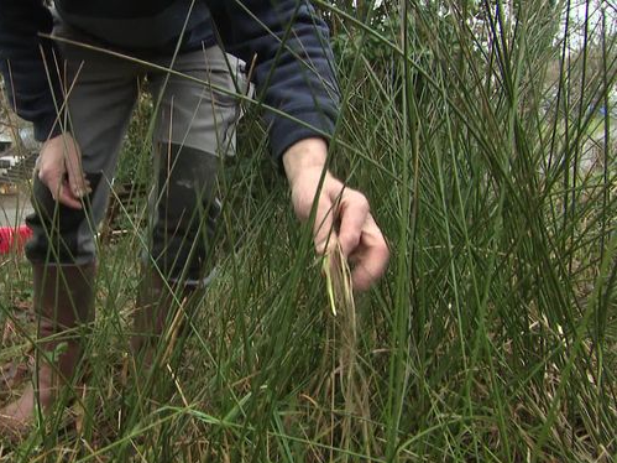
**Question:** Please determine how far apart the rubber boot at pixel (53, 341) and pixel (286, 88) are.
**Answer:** 0.72m.

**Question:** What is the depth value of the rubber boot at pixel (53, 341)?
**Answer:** 2.02m.

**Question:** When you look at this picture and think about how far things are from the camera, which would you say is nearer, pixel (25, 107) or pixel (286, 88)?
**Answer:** Pixel (286, 88).

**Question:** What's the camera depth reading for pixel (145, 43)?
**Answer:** 2.13m.

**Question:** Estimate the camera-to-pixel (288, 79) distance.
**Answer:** 1.68m.

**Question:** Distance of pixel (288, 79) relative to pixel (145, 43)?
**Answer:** 0.55m.

